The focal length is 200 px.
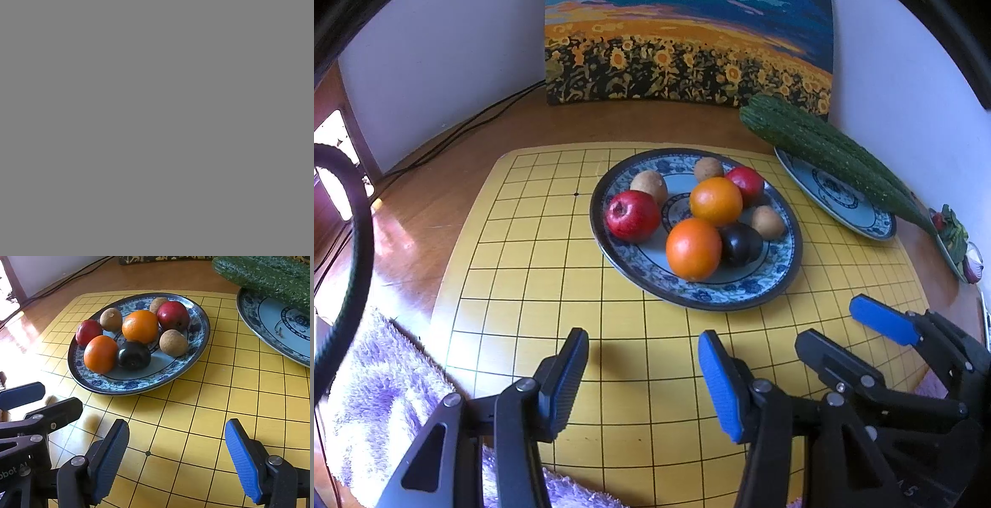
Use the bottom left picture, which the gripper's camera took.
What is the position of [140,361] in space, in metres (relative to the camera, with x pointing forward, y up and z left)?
(0.157, 0.017, 0.012)

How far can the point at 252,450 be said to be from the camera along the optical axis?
78 mm

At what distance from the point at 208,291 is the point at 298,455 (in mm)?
230

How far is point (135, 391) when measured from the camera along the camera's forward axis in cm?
14.6

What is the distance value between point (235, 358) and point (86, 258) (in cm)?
47.8

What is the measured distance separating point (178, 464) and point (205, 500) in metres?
0.03

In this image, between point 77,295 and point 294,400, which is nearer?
point 294,400

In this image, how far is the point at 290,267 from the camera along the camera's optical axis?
16.0 cm

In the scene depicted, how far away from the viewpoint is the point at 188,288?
0.841ft

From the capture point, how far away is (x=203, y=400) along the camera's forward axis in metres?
0.15

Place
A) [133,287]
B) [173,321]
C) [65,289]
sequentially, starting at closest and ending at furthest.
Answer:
[173,321]
[133,287]
[65,289]

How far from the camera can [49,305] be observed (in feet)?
1.12

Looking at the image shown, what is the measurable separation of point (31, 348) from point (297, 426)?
332 millimetres

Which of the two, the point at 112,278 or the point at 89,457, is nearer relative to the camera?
the point at 89,457

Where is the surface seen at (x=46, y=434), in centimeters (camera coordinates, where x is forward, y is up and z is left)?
(10.8, -3.4, 7.0)

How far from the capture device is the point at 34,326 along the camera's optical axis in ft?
0.99

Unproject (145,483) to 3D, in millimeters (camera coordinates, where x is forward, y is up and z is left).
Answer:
(120, -68, 8)

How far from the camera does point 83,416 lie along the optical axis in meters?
0.16

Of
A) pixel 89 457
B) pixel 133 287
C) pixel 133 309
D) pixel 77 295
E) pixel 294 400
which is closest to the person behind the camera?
pixel 89 457

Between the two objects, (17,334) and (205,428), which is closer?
(205,428)

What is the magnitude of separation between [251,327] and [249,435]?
0.10 m

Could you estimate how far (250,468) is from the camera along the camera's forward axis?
70 millimetres

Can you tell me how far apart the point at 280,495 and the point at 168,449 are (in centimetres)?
8.8
